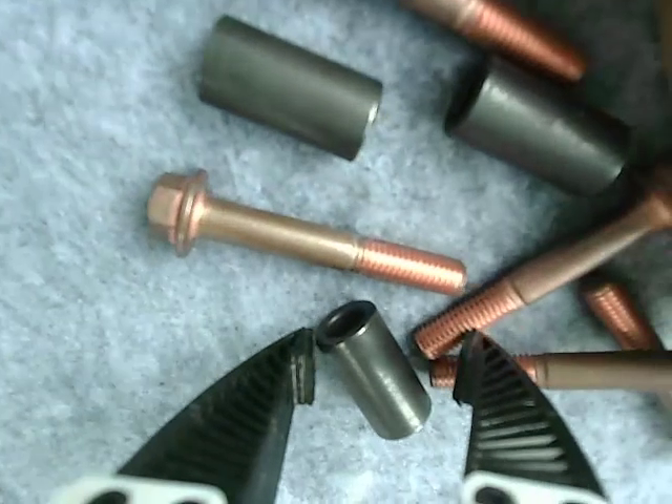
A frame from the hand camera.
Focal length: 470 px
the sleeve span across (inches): 0.6
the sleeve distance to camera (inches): 4.5
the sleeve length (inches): 1.4
